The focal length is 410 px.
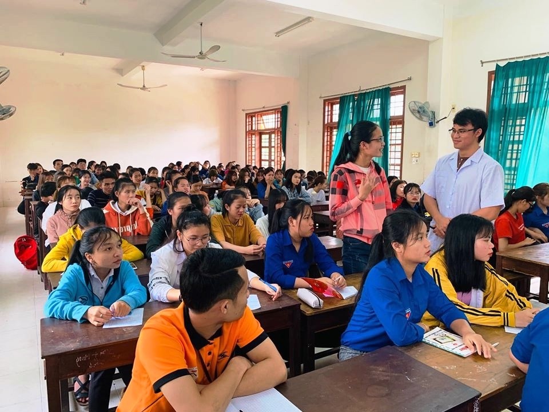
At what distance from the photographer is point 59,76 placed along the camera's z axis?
10.5 metres

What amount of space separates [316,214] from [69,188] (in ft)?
9.60

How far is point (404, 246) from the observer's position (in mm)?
1620

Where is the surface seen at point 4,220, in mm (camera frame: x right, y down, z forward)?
(-5463, 295, 8391)

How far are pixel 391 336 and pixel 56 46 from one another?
24.6ft

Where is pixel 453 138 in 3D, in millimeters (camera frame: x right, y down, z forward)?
(983, -373, 2277)

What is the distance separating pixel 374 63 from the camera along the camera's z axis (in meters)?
7.70

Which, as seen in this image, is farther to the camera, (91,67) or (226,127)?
(226,127)

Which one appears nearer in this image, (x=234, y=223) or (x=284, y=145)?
(x=234, y=223)

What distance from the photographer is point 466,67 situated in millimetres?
6113

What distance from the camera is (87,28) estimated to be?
279 inches

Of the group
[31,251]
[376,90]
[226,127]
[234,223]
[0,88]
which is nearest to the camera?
[234,223]

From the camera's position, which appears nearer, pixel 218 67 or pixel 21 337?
pixel 21 337

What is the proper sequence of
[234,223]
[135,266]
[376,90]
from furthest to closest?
[376,90] → [234,223] → [135,266]

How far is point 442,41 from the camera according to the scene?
20.1 feet

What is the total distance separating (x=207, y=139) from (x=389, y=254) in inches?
457

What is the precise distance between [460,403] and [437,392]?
0.06 meters

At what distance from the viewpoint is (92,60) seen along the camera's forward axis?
1009cm

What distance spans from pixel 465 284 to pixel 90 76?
11.4 metres

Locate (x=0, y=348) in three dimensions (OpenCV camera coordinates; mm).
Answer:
(-1851, 965, 2801)

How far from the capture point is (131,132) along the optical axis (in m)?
11.6

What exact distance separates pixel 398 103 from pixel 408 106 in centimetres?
32

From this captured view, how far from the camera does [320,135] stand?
9.36m
